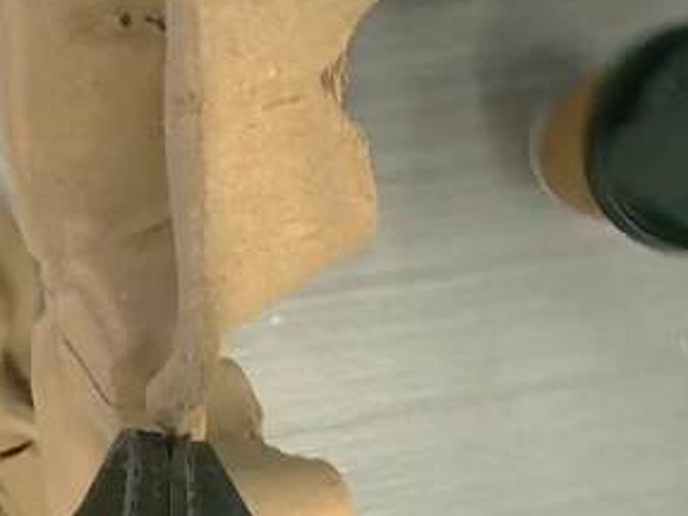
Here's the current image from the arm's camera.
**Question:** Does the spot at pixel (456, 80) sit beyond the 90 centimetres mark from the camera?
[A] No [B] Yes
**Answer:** A

